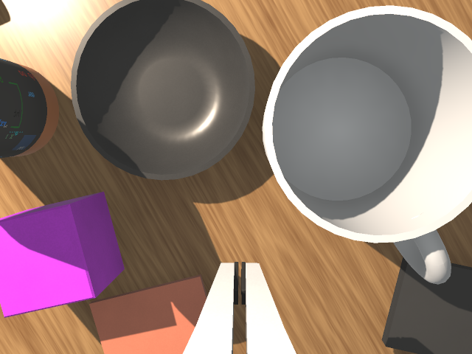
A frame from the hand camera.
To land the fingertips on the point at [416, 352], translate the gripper 10.5 cm to the right, 10.3 cm down and 5.6 cm forward.
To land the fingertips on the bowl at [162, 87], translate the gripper 4.6 cm to the left, 4.0 cm up and 11.9 cm forward.
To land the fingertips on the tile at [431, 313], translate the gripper 11.2 cm to the right, 8.0 cm down and 6.4 cm forward.
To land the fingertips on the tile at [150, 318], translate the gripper 5.5 cm to the left, 9.2 cm down and 7.2 cm forward.
